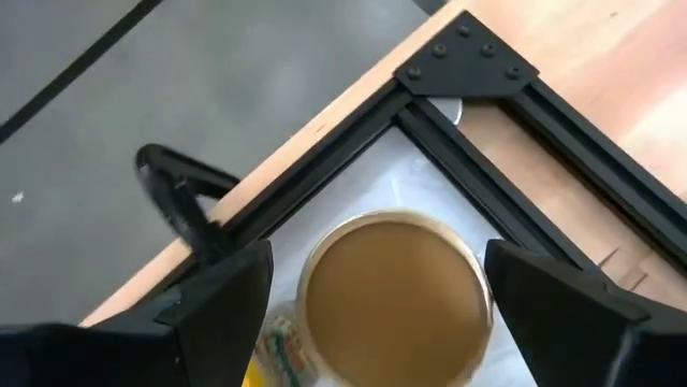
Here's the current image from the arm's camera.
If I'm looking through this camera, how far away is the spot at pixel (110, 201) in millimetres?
1274 millimetres
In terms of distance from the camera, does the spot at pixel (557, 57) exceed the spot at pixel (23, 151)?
No
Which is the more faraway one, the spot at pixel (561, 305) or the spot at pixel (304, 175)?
The spot at pixel (304, 175)
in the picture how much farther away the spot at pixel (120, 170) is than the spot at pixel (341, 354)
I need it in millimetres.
1179 millimetres
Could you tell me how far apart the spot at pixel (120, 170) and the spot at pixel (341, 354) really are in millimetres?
1465 millimetres
